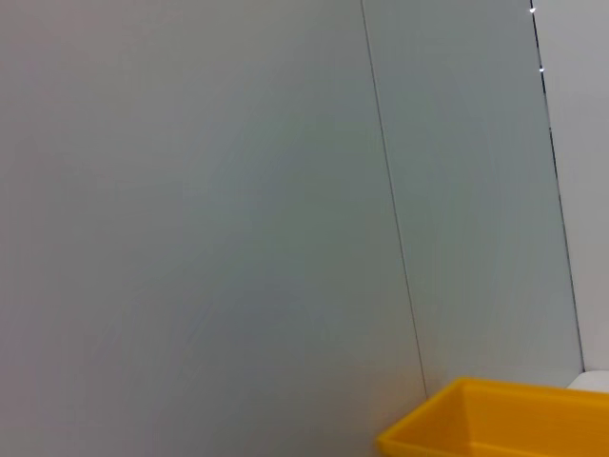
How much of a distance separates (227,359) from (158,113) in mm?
158

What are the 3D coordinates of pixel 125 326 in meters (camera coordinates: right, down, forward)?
(-0.095, 0.053, 0.322)

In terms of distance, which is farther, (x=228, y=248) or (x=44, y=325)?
(x=228, y=248)

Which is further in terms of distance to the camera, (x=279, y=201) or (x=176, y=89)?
(x=279, y=201)

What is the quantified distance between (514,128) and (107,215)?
21.72 inches

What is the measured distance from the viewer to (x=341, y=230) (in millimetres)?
461

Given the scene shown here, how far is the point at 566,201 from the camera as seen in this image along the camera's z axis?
796 mm

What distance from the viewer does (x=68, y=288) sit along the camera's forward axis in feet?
0.99

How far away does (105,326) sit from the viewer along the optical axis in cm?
31.3

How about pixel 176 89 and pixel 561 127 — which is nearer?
pixel 176 89

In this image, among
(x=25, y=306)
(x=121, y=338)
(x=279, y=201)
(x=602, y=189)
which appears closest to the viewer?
(x=25, y=306)

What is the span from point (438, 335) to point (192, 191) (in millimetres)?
305

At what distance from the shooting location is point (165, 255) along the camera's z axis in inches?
13.50

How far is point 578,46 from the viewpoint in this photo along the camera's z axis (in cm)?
74.8

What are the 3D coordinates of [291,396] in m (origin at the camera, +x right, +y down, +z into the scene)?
(-0.004, 0.116, 0.408)

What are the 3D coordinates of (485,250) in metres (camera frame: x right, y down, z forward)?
(0.206, 0.022, 0.638)

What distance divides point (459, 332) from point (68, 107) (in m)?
0.43

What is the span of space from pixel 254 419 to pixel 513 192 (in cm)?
45.9

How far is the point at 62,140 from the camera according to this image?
304 mm

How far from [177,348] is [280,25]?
9.55 inches

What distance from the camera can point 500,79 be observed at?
2.267 feet

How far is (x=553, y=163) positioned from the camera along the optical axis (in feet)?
2.61

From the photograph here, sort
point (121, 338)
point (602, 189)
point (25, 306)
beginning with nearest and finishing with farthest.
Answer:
1. point (25, 306)
2. point (121, 338)
3. point (602, 189)
